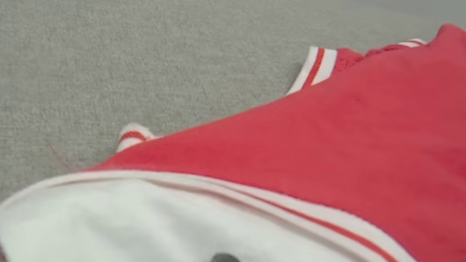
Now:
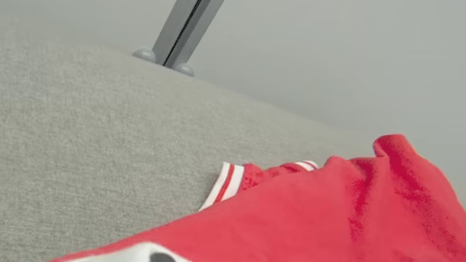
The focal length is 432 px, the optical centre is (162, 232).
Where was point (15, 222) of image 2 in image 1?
[73, 137]
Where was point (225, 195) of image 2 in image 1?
[315, 79]
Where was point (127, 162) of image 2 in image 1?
[192, 65]
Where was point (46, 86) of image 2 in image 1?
[90, 3]
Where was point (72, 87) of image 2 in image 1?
[119, 1]
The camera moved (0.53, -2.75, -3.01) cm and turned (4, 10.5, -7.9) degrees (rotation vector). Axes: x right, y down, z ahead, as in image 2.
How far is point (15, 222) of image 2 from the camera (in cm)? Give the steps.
In image 1: (73, 137)
Lens distortion: small
Corrected for the turn = (73, 137) rotated by (-4, -10.5, 7.9) degrees = (1, 147)
Disparity in y = 147 - 222 = -75 px
Pixels from centre = 147 - 232 = -85 px
Depth = (focal length * move down - pixels from centre * move ahead) / disparity = (432 * (-2.75) - (-85) * (-3.01)) / (-75) = (-1188 - 255.85) / (-75) = -1443.85 / (-75) = 19.3 cm
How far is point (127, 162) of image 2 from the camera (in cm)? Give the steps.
In image 1: (192, 65)
Lens distortion: small
Corrected for the turn = (192, 65) rotated by (-4, -10.5, 7.9) degrees = (133, 99)
Disparity in y = 99 - 162 = -63 px
Pixels from centre = 99 - 232 = -133 px
Depth = (focal length * move down - pixels from centre * move ahead) / disparity = (432 * (-2.75) - (-133) * (-3.01)) / (-63) = (-1188 - 400.33) / (-63) = -1588.33 / (-63) = 25.2 cm
